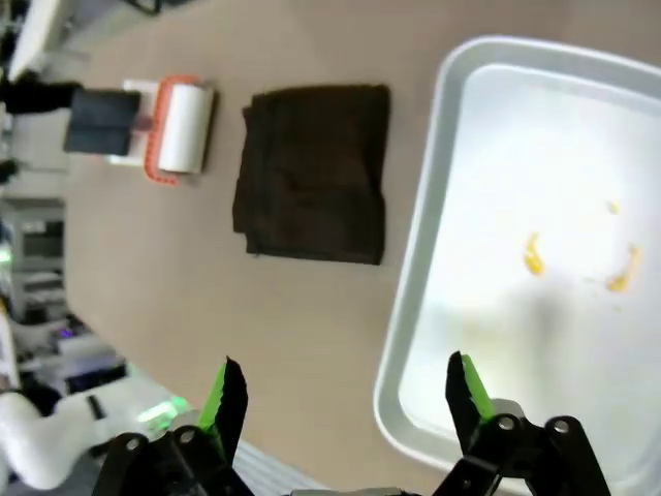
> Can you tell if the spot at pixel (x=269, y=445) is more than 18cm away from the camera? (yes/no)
Yes
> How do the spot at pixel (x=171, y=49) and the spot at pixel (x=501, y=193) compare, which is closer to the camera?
The spot at pixel (x=501, y=193)
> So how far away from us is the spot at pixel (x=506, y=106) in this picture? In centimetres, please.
~26.6cm
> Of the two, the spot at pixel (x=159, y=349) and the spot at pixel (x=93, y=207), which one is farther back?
The spot at pixel (x=93, y=207)
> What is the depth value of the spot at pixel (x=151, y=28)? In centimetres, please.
~50.8cm
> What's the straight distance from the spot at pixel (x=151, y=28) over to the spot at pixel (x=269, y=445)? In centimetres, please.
~66.4cm
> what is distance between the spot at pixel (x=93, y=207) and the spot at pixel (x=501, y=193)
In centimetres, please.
~66.8cm
